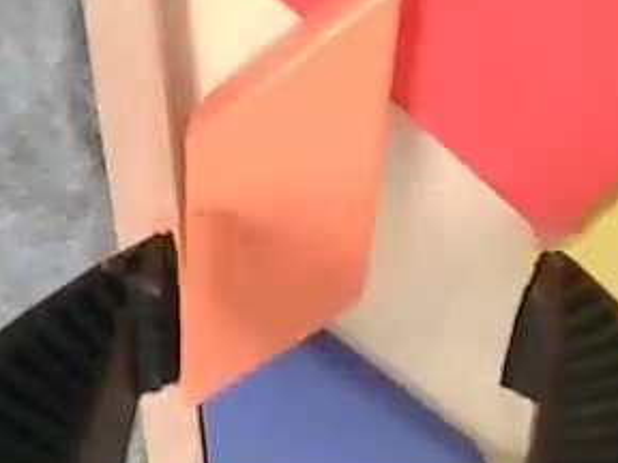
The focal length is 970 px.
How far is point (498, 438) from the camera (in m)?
0.171
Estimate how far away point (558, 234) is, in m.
0.145
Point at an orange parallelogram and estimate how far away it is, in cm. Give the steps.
Position in the image: (282, 181)
Opposite edges: (182, 167), (381, 187)
Size in pixels = sqrt((381 - 182)^2 + (187 - 167)^2) = 200 px
True size ≈ 2.8 cm
Distance = focal length * true size / size in pixels = 970 * 2.8 / 200 = 13.6 cm
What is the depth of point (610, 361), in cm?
10.4
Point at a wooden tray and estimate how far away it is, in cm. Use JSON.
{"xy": [114, 138], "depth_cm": 14.0}
